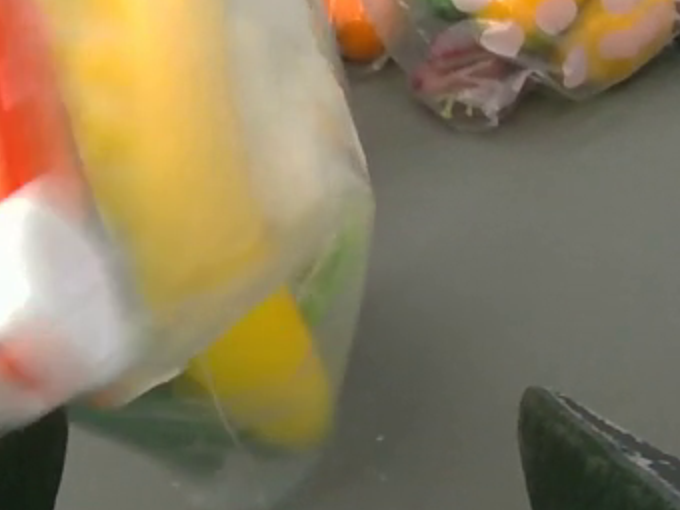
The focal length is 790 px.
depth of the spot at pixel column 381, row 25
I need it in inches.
Its depth is about 21.3 in.
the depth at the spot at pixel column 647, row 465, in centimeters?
Estimated at 10.5 cm.
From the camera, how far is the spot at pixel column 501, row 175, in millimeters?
Somewhere near 489 mm.
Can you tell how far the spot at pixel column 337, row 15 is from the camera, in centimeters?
Maybe 58.6 cm.
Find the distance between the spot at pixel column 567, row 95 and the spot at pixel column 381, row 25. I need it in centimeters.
About 13.2 cm apart.
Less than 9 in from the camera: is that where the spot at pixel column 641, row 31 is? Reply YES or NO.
NO
